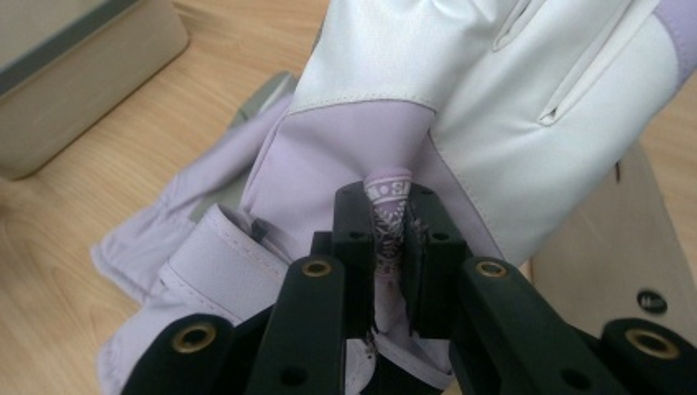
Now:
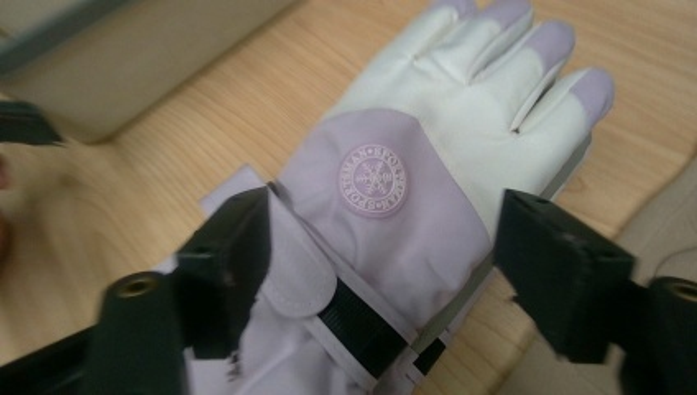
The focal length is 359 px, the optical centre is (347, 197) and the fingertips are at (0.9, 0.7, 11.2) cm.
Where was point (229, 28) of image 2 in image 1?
[121, 80]
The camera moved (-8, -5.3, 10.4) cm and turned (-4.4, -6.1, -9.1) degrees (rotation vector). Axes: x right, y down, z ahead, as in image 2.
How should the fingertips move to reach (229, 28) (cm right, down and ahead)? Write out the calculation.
In image 1: (121, 80)
Lens distortion: small
Without the rotation = (121, 80) rotated by (4.4, 6.1, 9.1) degrees = (187, 25)
Parallax in x = 187 - 229 = -42 px
Pixels from centre = 187 - 347 = -160 px
Depth = (focal length * move right - pixels from centre * move ahead) / parallax = (359 * (-8) - (-160) * 10.4) / (-42) = (-2872 - (-1664)) / (-42) = -1208 / (-42) = 28.8 cm
Right of the camera = (x - centre x) * depth / focal length = (229 - 347) * 28.8 / 359 = -9.5 cm
Down from the camera = (y - centre y) * depth / focal length = (28 - 197) * 28.8 / 359 = -13.6 cm
Offset = (right, down, depth) - fingertips = (-9.5, -13.6, 28.8) - (0.9, 0.7, 11.2) = (-10.4, -14.3, 17.6) cm
Between the fingers? no
